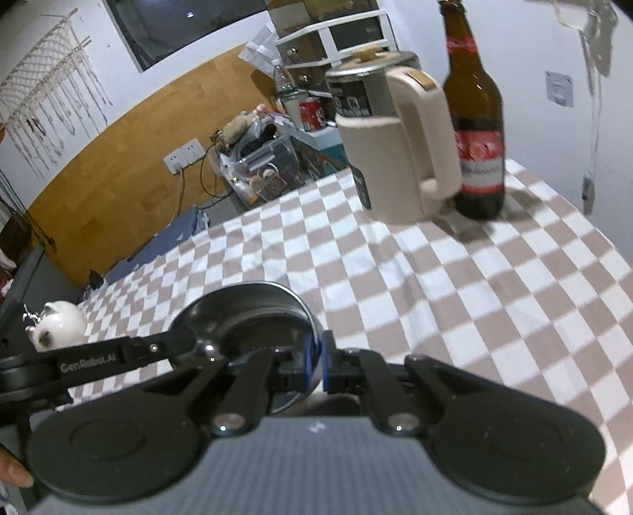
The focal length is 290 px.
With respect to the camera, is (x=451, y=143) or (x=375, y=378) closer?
(x=375, y=378)

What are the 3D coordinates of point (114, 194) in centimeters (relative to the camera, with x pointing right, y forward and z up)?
(-86.3, 101.0, 31.6)

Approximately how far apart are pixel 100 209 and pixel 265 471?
137.9 centimetres

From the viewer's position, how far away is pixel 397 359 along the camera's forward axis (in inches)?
10.16

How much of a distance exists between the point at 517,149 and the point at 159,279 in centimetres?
76.1

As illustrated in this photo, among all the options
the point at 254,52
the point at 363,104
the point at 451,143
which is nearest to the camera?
the point at 451,143

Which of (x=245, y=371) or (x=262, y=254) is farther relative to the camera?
(x=262, y=254)

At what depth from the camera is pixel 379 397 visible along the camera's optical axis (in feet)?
0.216

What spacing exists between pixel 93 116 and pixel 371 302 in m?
1.248

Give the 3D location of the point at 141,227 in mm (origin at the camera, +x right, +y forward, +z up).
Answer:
(-780, 1139, 184)

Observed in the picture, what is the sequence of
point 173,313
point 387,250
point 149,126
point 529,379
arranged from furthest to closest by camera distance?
point 149,126
point 173,313
point 387,250
point 529,379

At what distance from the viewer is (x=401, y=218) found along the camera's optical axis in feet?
1.219

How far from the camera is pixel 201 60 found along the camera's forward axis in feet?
2.815

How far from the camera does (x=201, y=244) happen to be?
0.537 m

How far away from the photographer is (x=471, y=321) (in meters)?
0.252

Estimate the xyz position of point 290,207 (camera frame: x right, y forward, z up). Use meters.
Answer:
(-0.045, 0.505, 0.107)

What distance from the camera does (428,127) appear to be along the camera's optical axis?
24.5 centimetres

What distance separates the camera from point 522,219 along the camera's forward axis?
11.97 inches

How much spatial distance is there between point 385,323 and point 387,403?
23.4 centimetres

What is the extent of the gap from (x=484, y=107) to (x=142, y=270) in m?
0.676

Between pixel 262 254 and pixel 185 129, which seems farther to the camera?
pixel 185 129

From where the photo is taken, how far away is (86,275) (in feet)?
3.702

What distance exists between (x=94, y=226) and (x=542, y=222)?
1.491 meters
